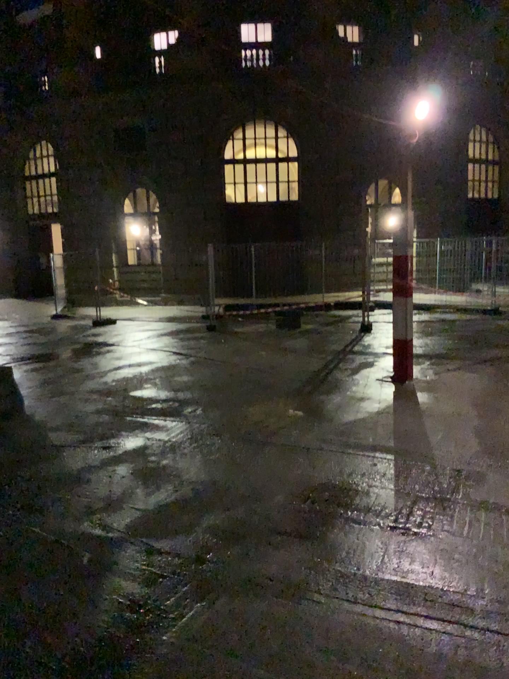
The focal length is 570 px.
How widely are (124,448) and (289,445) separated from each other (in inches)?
51.0

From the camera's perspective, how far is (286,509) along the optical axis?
333cm

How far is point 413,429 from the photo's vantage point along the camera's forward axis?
4.77 metres

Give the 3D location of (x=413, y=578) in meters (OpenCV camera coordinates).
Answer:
(0.73, 1.12, 2.57)

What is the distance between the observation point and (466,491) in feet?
11.6

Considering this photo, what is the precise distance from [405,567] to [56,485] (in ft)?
7.54

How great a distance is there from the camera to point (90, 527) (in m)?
3.12

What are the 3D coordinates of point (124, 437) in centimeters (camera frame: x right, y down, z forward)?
(-107, 88, 471)

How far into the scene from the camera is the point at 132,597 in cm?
245

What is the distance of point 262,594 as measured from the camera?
8.13 feet

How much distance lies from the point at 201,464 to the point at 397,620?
208 cm

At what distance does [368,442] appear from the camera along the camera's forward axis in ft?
14.7

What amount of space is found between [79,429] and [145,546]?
227 cm

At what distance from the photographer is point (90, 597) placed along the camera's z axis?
8.06 feet

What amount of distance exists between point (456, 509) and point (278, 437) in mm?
1703

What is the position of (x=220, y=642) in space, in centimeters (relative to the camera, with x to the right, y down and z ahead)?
(-13, 118, 215)

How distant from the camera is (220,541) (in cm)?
296
